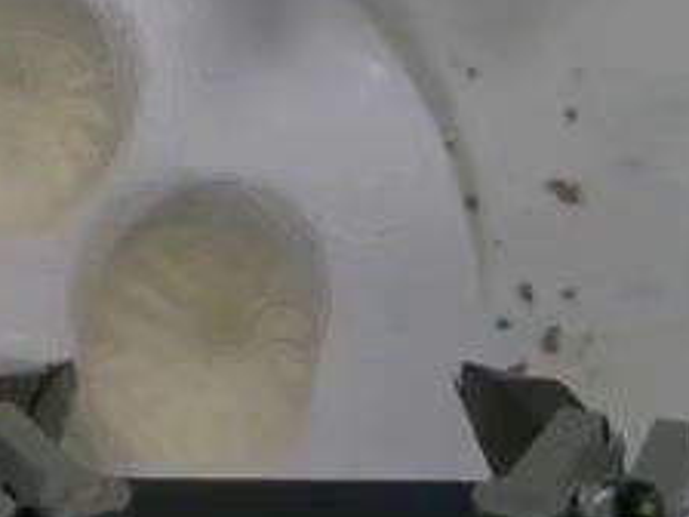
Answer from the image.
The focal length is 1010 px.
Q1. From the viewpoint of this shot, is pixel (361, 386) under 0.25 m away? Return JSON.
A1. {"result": false}

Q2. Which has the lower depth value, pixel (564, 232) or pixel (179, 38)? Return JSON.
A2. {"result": "pixel (179, 38)"}

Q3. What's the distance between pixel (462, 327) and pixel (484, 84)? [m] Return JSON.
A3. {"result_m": 0.092}

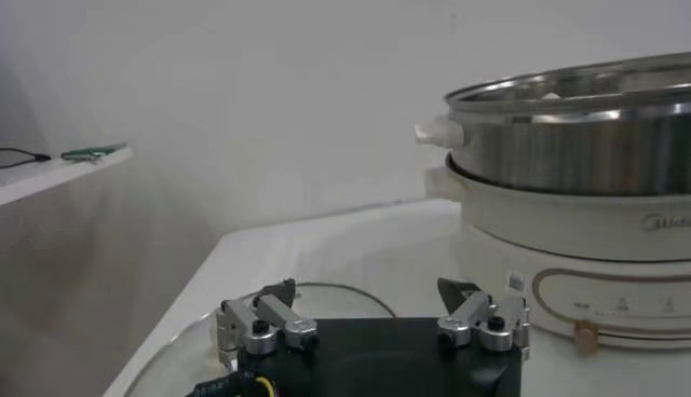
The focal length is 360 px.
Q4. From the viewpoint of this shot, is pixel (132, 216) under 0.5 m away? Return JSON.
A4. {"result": false}

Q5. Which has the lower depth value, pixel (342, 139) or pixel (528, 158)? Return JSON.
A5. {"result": "pixel (528, 158)"}

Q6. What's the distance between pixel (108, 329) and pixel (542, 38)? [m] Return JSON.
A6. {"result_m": 1.095}

